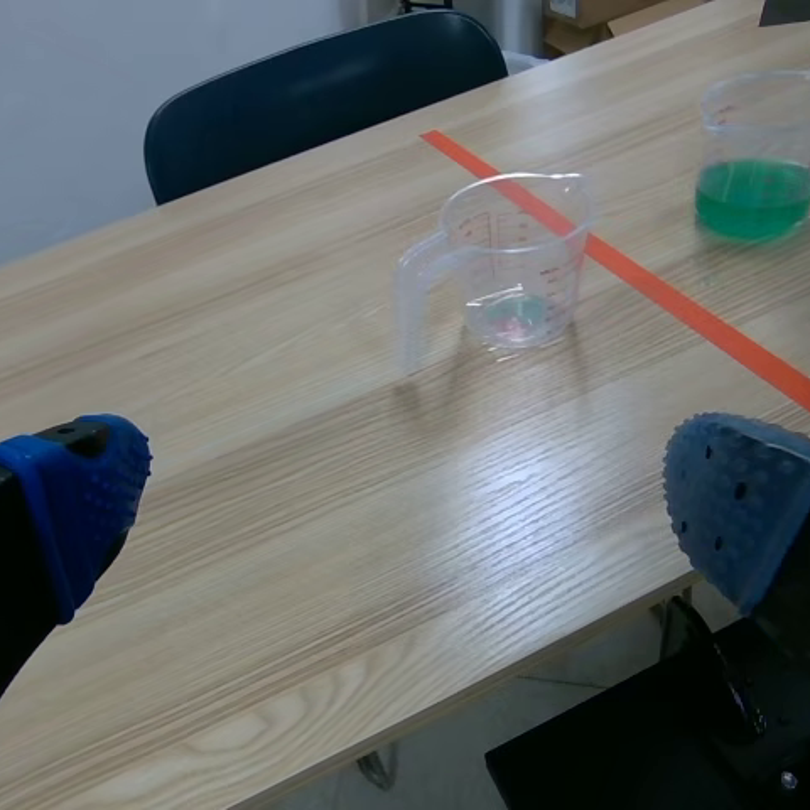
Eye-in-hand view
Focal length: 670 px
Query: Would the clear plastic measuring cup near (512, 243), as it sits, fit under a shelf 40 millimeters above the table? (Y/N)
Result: N
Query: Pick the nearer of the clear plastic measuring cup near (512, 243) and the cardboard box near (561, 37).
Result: The clear plastic measuring cup
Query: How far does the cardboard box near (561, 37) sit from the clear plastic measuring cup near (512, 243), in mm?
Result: 2377 millimeters
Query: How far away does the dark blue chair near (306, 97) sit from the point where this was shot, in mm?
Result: 746 millimeters
